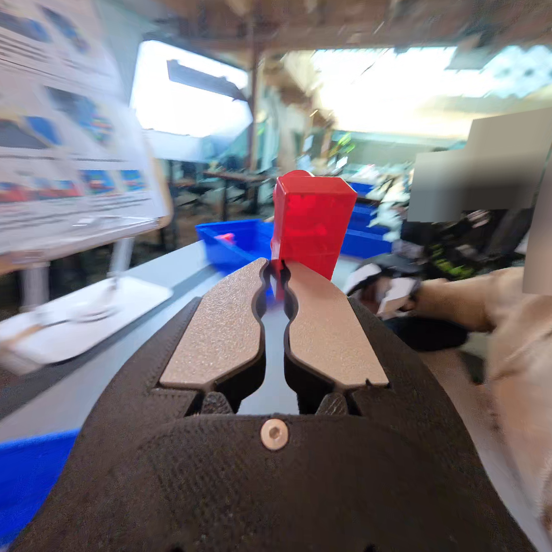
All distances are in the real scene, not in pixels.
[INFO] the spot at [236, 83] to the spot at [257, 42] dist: 554.2 centimeters
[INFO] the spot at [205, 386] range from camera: 6.3 centimeters
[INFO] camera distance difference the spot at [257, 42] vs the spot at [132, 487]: 432.9 centimeters
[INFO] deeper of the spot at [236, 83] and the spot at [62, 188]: the spot at [236, 83]
